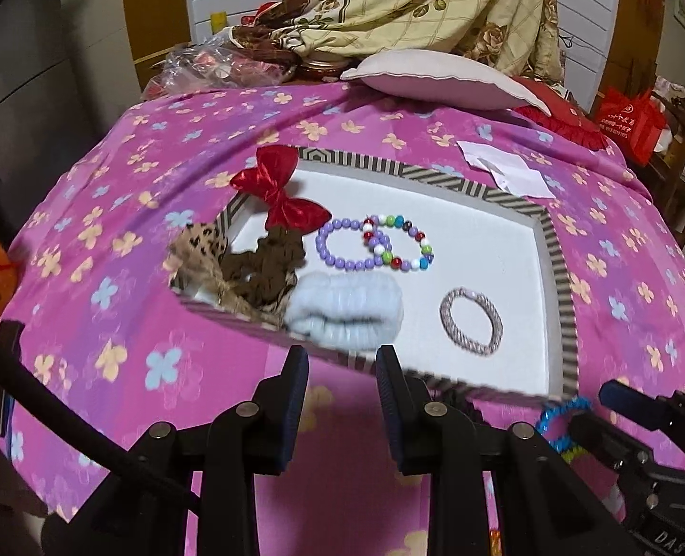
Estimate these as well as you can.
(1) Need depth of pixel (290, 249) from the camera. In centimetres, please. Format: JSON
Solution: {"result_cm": 24.1}
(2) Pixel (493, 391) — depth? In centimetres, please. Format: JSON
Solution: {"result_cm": 16.5}
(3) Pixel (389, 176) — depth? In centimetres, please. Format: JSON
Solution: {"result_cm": 32.6}
